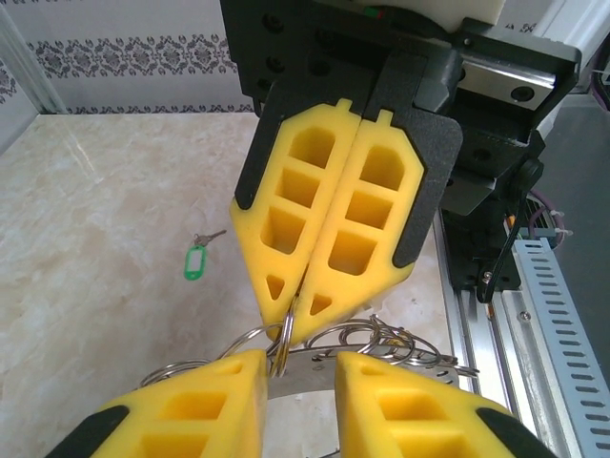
range point x=574, y=240 to the green-tagged key near x=194, y=259 (mm):
451
point x=370, y=278 camera depth (mm):
96
point x=472, y=173 to point x=595, y=33 dist (mm):
289
point x=580, y=114 → point x=95, y=27 length (mm):
821
